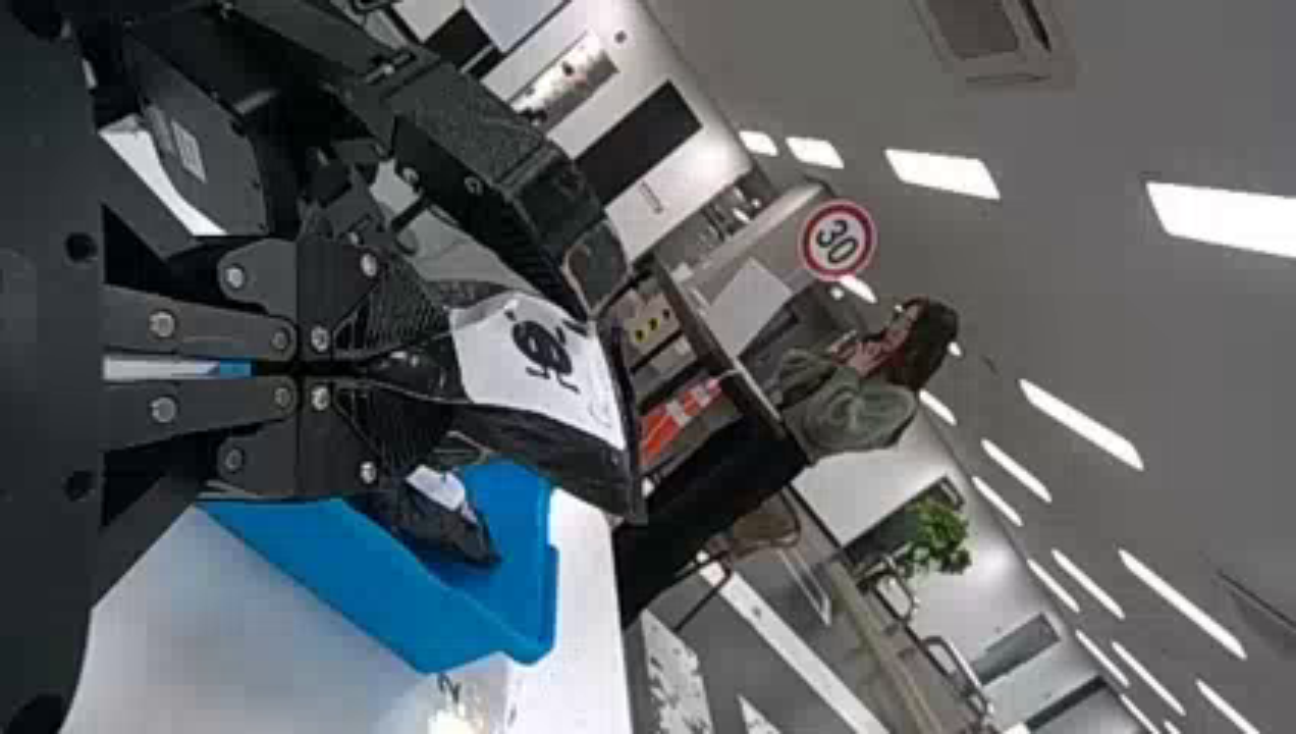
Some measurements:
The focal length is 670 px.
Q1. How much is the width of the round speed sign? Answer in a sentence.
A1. The physical width of the round speed sign comes out to 0.43 metres.

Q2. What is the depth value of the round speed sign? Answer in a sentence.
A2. The camera sees the round speed sign at a depth of 3.62 metres.

